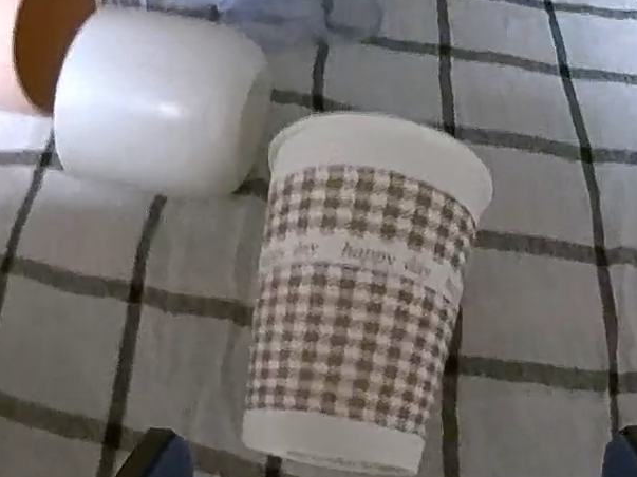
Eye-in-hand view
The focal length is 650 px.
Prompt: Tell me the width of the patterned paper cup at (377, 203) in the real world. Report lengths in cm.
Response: 6

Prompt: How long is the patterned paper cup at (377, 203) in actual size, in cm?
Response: 10

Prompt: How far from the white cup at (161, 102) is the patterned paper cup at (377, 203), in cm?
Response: 8

